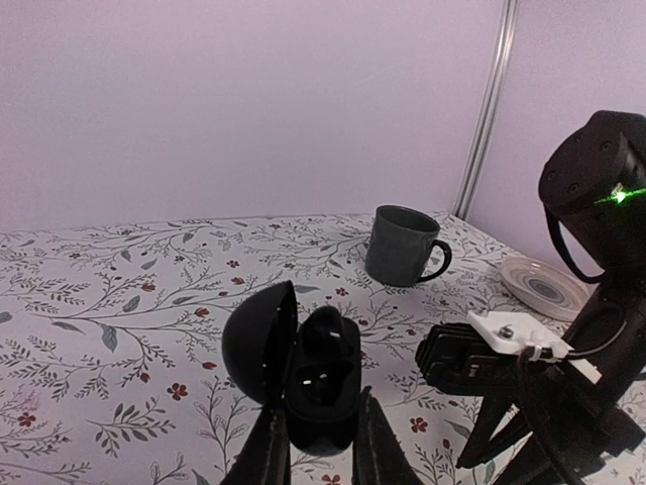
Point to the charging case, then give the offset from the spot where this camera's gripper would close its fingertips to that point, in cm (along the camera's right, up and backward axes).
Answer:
(321,379), offset (0.0, 1.3, 0.4)

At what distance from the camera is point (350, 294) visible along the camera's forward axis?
42.1 centimetres

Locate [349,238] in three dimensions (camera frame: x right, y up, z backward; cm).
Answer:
(5.0, -0.1, -57.4)

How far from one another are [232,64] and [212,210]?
232mm

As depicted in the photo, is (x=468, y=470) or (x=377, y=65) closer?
(x=468, y=470)

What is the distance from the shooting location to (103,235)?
0.423 meters

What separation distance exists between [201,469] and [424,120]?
70.3cm

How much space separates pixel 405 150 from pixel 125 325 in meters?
0.602

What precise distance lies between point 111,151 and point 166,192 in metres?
0.107

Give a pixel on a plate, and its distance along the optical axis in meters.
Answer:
(545,286), 0.522 meters

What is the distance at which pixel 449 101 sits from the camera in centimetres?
68.9

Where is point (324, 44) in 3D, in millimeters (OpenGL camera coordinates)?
(7, 312, -498)

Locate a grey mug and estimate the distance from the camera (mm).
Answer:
[402, 246], 424 mm

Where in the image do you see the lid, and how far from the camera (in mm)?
(257,344), 84 mm

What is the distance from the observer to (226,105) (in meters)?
0.473

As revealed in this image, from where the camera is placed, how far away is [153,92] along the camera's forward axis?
1.345 ft

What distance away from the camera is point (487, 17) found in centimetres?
63.0

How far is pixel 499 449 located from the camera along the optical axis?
0.186 meters

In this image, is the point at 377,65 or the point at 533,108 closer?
the point at 377,65

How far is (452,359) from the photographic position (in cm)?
13.8

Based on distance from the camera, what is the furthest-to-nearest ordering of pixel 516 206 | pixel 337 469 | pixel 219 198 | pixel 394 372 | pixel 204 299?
pixel 516 206 > pixel 219 198 > pixel 204 299 > pixel 394 372 > pixel 337 469
